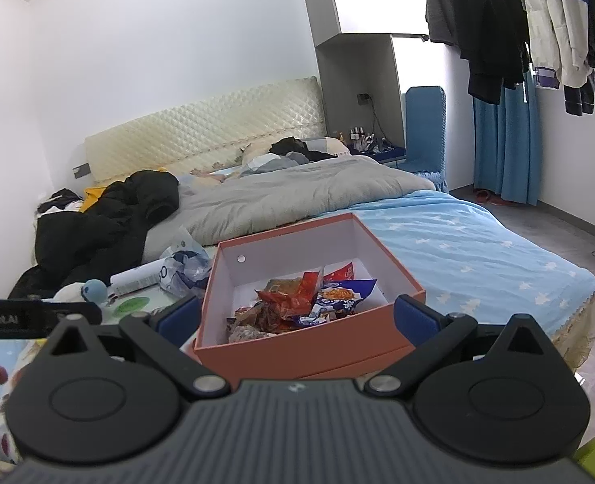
Less than 0.4 m from the camera: is that where the surface at (172, 267) is? -> no
Estimate the distance that separates the surface at (488, 203) and the salmon box at pixel (318, 350). [metres] Answer in a sentence. -> Measured point to point, the surface at (488, 203) and the salmon box at pixel (318, 350) are 2.23 m apart.
As seen in the photo, which lies farther from the camera: the salmon box at pixel (318, 350) or the surface at (377, 18)? Answer in a sentence. -> Comparing how far the salmon box at pixel (318, 350) and the surface at (377, 18) are from the camera, the farther is the surface at (377, 18).
What's the distance to the surface at (254, 142) from the camera position? [metres] Answer in a sentence. -> In this image, the depth of the surface at (254, 142) is roughly 2.00 m.
How far does the camera sit from the surface at (488, 203)? [metres] Answer in a sentence. -> The surface at (488, 203) appears at a camera distance of 1.98 m.
